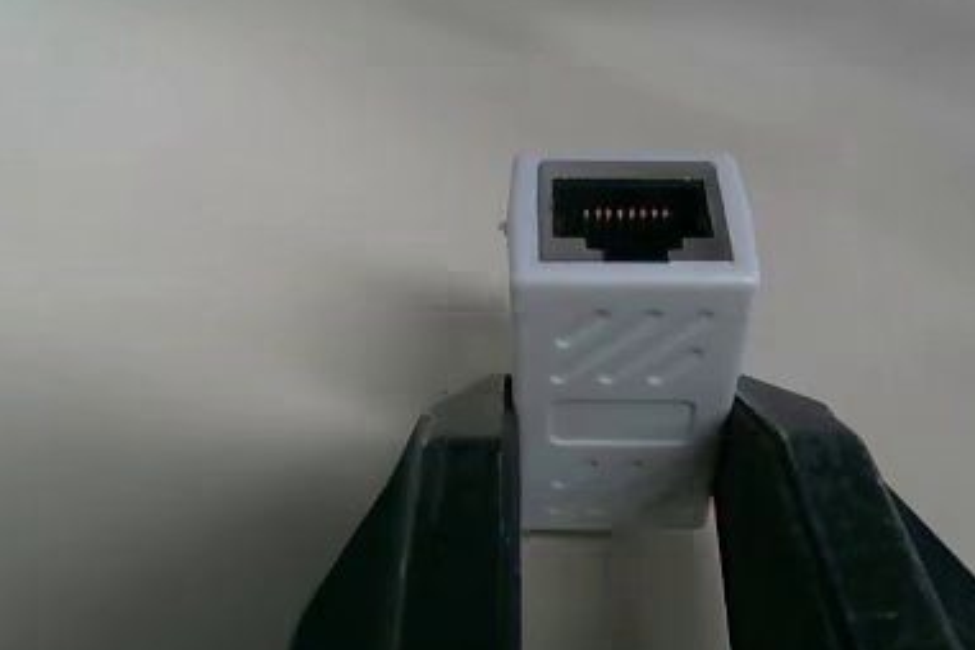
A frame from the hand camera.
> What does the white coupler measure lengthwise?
4 cm
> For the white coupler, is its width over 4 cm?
nope
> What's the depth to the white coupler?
8 cm
